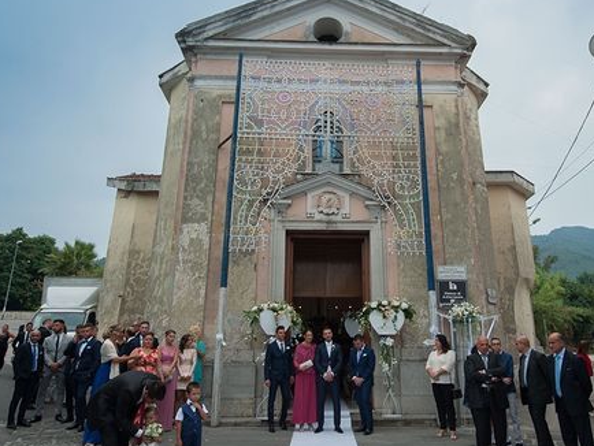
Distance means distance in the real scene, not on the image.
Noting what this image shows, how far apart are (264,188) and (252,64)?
3283mm

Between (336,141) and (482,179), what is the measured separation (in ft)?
12.7

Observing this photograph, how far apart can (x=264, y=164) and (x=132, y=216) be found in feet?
16.8

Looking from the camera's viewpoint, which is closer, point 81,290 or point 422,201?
point 422,201

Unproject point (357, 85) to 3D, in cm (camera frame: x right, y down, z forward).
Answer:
(151, -340, 1234)

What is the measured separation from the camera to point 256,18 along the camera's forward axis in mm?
13174

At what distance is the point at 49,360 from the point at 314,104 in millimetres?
7839

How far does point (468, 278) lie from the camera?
437 inches

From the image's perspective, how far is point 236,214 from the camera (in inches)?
455

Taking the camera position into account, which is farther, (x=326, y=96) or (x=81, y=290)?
(x=81, y=290)

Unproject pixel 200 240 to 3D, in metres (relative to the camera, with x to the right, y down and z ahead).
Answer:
(-2.11, 0.36, 11.47)

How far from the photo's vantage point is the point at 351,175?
39.8ft

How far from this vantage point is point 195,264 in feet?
37.1

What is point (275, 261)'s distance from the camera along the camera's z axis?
37.6ft

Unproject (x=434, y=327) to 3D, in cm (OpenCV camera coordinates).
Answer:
(286, 216, 1047)

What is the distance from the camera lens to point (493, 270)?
12.1 meters

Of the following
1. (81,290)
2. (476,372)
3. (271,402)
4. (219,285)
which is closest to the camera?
(476,372)

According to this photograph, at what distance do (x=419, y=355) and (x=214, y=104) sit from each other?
24.7 feet

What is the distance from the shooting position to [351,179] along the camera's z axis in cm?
1205

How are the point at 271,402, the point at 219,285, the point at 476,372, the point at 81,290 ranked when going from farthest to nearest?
the point at 81,290 → the point at 219,285 → the point at 271,402 → the point at 476,372

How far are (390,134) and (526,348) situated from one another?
6058 millimetres

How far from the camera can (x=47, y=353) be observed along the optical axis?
10228mm

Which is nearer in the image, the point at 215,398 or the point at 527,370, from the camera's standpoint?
the point at 527,370
